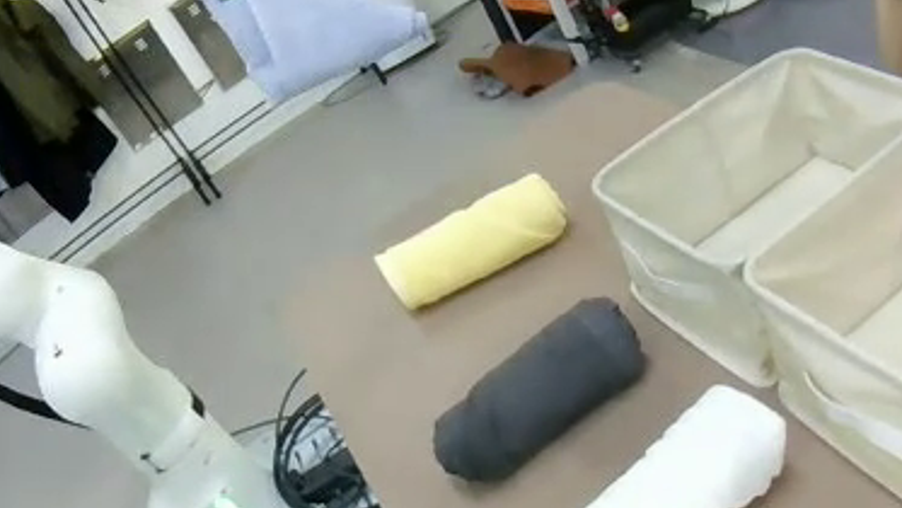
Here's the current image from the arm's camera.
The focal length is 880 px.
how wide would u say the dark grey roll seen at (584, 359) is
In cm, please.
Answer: 8.1 cm
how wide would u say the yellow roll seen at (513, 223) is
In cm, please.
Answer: 8.2 cm
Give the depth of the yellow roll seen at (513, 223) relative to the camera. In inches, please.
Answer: 38.1 in
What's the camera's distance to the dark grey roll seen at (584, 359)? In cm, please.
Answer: 76.4 cm
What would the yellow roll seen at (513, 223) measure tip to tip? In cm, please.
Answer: 21.1 cm
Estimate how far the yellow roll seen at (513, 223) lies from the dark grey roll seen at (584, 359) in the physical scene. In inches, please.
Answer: 10.2 in
